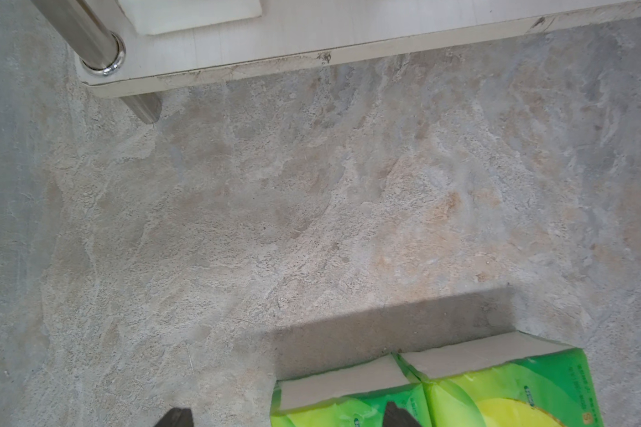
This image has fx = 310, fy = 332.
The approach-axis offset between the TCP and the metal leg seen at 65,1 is 13.3 cm.
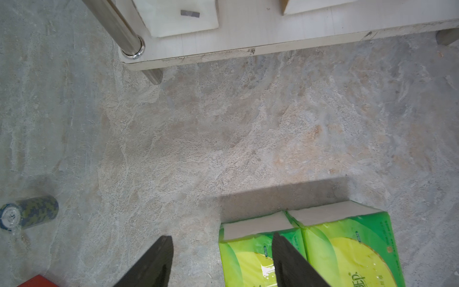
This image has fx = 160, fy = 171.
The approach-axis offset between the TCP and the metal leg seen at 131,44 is 15.2 cm.
